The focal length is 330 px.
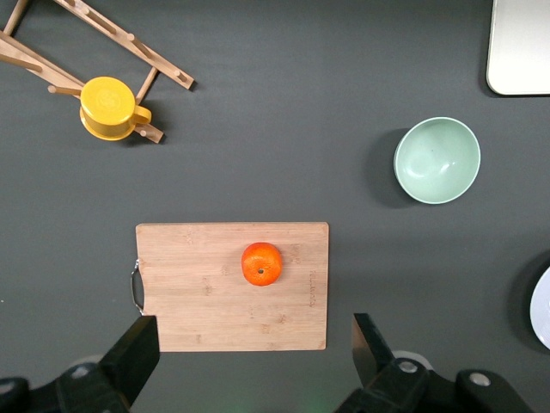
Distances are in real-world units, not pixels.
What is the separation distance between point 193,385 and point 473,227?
1.968 feet

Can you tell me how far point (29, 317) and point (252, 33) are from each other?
642mm

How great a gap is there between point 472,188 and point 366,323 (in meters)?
0.549

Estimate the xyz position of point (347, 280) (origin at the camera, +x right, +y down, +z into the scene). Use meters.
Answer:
(0.127, 0.127, 0.607)

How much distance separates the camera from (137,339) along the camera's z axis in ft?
0.423

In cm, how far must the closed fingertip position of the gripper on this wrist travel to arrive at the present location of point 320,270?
43.5

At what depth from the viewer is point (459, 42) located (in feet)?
1.781

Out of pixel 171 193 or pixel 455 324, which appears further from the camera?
pixel 455 324

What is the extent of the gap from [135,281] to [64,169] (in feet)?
0.752

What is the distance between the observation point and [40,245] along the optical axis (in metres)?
0.585

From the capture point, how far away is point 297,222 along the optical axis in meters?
0.585

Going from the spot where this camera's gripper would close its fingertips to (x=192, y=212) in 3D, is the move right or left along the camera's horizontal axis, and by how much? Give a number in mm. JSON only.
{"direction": "left", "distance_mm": 139}

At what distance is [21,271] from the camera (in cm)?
59.3

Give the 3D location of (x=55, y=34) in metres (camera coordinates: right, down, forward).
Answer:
(-0.355, -0.280, 0.528)

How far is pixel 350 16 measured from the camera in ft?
1.748

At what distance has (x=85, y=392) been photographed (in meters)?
0.093

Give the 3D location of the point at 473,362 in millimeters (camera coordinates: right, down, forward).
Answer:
(382, 296, 642)

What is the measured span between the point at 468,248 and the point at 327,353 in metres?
0.325

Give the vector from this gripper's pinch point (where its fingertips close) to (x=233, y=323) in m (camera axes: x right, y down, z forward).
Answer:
(-0.070, 0.143, 0.440)

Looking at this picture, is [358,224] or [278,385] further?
[278,385]

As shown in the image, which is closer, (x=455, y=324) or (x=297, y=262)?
(x=297, y=262)

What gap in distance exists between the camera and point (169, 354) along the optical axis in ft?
2.051

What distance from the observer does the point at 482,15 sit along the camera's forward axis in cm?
53.7

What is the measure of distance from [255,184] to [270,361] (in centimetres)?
33.8

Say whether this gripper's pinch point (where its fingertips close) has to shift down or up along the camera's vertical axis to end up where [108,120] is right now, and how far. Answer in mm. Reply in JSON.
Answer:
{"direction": "up", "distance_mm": 183}
